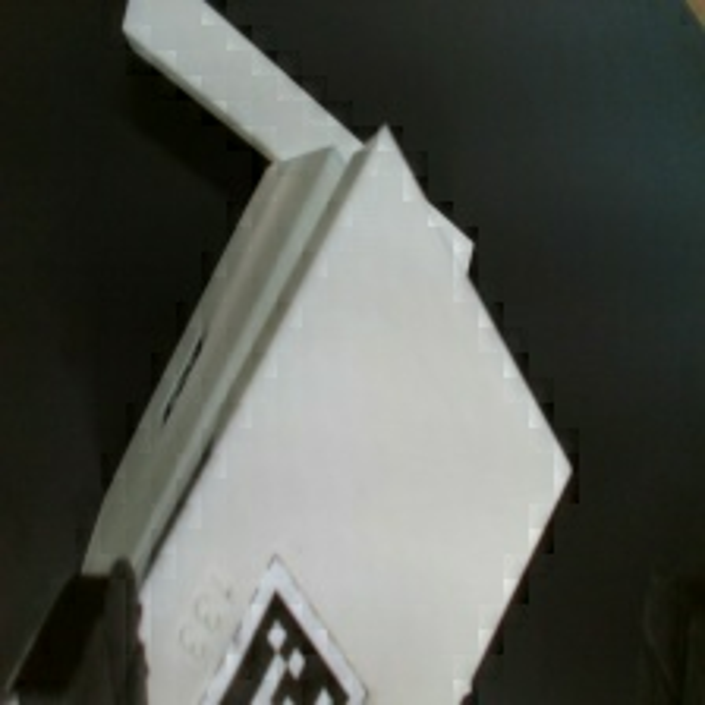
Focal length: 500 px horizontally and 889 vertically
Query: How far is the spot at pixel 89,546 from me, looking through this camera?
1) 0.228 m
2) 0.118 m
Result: 1
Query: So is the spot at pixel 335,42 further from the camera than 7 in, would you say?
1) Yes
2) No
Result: 1
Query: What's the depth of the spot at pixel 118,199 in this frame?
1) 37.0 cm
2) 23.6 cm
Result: 2
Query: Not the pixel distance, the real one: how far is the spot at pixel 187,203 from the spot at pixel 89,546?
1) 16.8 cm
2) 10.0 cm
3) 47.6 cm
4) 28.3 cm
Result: 2
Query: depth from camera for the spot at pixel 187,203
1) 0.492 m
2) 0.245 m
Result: 2
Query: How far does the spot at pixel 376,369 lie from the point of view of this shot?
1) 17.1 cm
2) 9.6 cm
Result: 2
